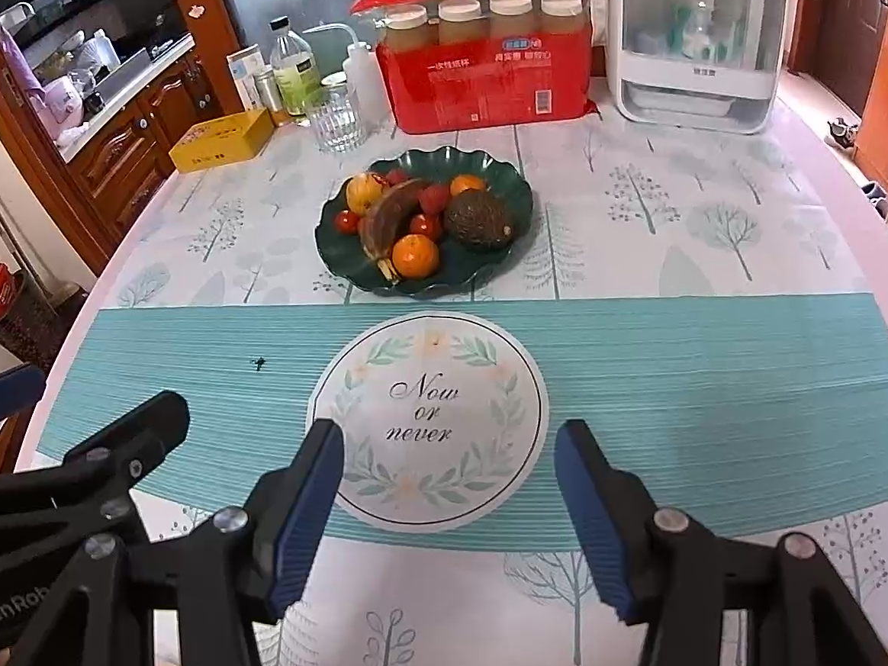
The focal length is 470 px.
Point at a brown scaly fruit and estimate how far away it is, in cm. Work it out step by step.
Position in the image: (474, 217)
Endpoints: (443, 219), (509, 219)
Apparent size = 509 - 443 = 66 px
Actual size ≈ 6.3 cm
Distance = focal length * actual size / apparent size = 470 * 6.3 / 66 = 44.9 cm
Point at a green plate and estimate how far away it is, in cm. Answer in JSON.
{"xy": [342, 255], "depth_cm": 49.2}
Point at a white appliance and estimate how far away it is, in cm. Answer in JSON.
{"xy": [695, 20], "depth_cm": 47.2}
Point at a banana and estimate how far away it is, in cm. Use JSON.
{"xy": [394, 207], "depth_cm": 47.8}
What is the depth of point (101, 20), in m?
1.474
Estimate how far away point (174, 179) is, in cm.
72.8
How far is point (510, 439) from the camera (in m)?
0.351
